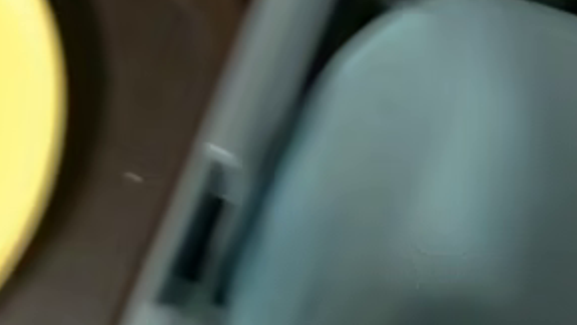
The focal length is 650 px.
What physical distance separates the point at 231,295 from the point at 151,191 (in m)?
0.09

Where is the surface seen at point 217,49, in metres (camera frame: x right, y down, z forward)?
(-0.025, -0.040, 0.232)

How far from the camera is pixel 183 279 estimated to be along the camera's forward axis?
129 mm

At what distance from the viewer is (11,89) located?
22.1cm

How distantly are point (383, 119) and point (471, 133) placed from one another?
1.7 centimetres

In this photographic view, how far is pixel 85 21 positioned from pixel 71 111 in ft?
0.11

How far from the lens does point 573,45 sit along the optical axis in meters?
0.11

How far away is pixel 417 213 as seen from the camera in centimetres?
10.7

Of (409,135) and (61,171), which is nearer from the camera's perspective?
(409,135)

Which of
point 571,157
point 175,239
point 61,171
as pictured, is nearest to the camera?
point 571,157

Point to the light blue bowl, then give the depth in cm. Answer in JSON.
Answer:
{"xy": [513, 223], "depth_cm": 10.0}

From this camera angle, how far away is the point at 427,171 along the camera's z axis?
10.9 cm

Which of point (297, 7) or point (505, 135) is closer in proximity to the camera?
point (505, 135)

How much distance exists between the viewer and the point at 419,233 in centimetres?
10.6

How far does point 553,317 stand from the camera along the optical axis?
0.10 metres

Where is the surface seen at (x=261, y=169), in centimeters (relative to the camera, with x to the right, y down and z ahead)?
(-0.6, 0.2, 14.1)

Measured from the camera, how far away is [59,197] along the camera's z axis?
0.723ft

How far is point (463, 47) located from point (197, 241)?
2.51 inches
